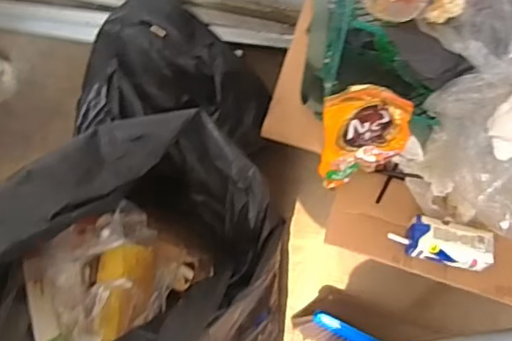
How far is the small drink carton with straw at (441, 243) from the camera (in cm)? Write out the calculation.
Edges: (387, 234), (494, 259)
Real size: about 14.4 cm
Size in pixels = sqrt((494 - 387)^2 + (259 - 234)^2) = 110 px
Focal length: about 560 px
Depth = focal length * real size / size in pixels = 560 * 14.4 / 110 = 73.3 cm
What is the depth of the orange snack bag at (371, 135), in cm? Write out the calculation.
Edges: (349, 87), (348, 180)
Real size: about 12.1 cm
Size in pixels = sqrt((349 - 348)^2 + (180 - 87)^2) = 93 px
Depth = focal length * real size / size in pixels = 560 * 12.1 / 93 = 72.9 cm
